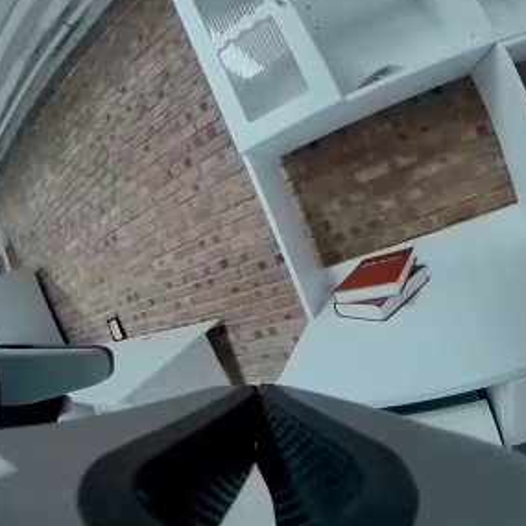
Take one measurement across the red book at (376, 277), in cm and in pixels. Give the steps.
Actual size ~ 18.5 cm
Edges: (337, 287), (411, 269)
Size in pixels = sqrt((411 - 337)**2 + (287 - 269)**2) = 76 px
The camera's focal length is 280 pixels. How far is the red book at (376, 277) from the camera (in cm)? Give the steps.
Distance = focal length * actual size / size in pixels = 280 * 18.5 / 76 = 68.2 cm
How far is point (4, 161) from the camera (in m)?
1.891
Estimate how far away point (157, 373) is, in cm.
89.6
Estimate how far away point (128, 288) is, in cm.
150.1
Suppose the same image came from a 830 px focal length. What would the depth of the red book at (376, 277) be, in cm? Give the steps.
Distance = focal length * actual size / size in pixels = 830 * 18.5 / 76 = 202.0 cm
